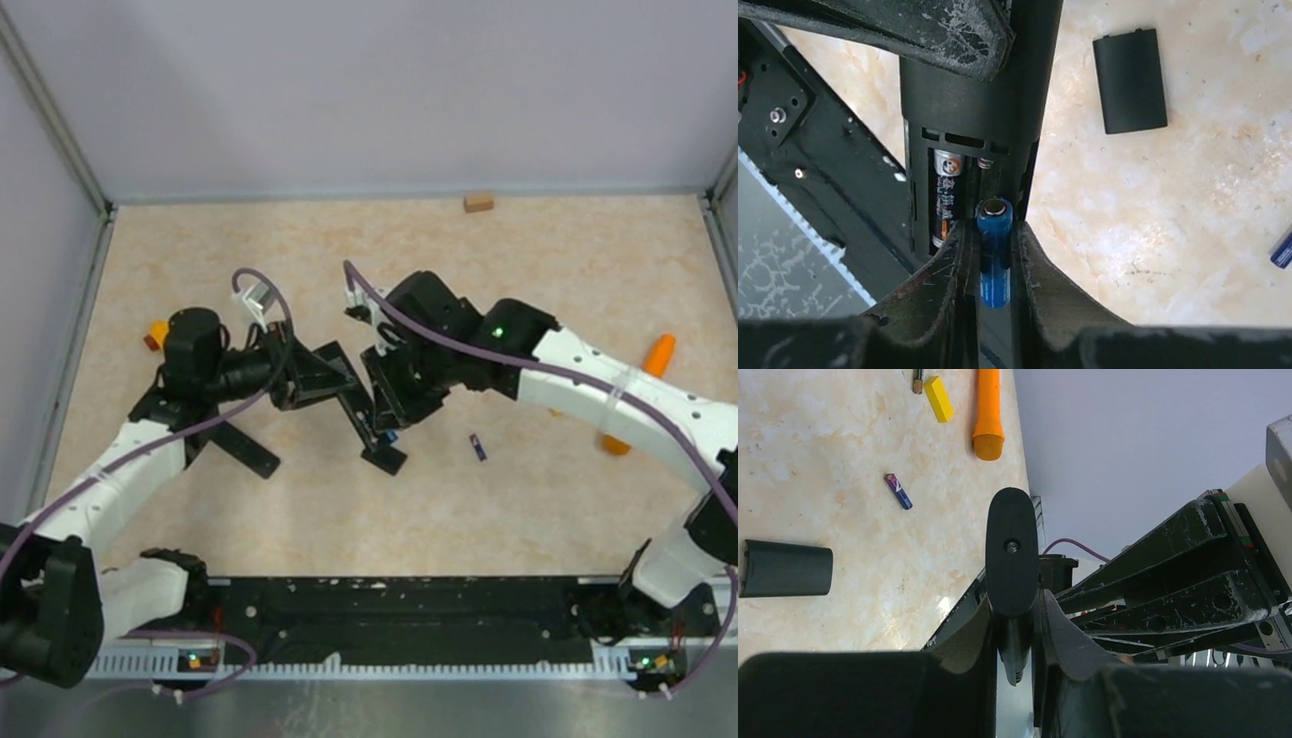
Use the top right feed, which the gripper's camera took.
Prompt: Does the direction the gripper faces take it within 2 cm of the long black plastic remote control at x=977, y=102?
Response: No

